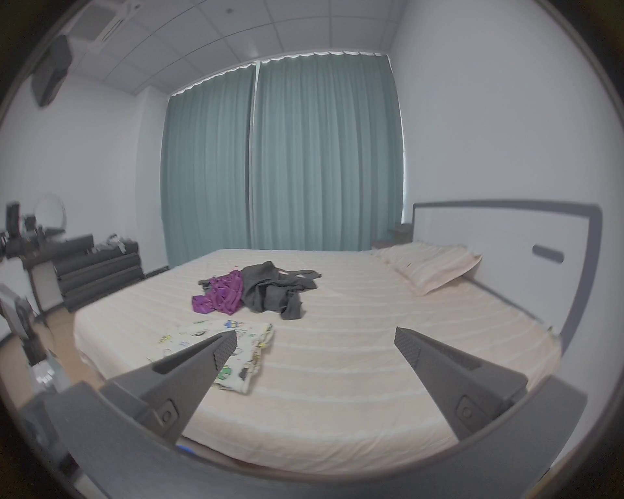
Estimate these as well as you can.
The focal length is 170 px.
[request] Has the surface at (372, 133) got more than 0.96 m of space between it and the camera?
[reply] Yes.
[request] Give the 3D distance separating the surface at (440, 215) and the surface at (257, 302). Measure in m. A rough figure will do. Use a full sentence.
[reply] The surface at (257, 302) lies at a distance from the surface at (440, 215) of about 1.3 m.
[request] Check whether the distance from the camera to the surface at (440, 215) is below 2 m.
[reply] Yes.
